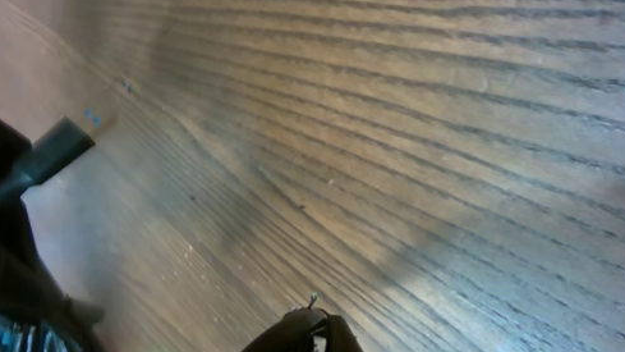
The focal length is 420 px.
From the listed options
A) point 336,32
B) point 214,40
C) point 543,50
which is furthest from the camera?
point 214,40

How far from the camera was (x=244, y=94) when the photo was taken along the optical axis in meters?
0.192

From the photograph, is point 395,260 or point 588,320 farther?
point 395,260

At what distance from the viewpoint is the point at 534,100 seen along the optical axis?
10.6 centimetres

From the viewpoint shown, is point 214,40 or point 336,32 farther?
point 214,40

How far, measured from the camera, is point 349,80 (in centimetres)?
14.7

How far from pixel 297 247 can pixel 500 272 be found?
0.091m

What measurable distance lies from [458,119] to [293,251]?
100 millimetres

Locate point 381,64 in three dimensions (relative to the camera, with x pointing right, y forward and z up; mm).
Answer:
(23, 136, 36)

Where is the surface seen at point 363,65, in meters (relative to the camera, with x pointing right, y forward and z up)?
(0.018, 0.142, 0.037)

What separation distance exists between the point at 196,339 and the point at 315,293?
0.481 feet

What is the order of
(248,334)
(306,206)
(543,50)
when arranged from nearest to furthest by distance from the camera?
(543,50) < (306,206) < (248,334)

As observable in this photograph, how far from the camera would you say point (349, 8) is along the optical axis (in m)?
0.141

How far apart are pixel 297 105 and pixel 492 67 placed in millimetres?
79

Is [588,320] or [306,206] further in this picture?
[306,206]

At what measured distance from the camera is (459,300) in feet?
0.439

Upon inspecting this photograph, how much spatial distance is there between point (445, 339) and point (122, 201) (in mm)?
279

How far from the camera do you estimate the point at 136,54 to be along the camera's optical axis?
0.262m

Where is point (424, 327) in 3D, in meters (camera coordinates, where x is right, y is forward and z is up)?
(0.040, 0.146, -0.054)

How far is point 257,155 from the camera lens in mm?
194

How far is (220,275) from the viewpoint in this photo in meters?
0.244

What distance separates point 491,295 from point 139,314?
1.068 feet

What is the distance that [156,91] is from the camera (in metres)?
0.252
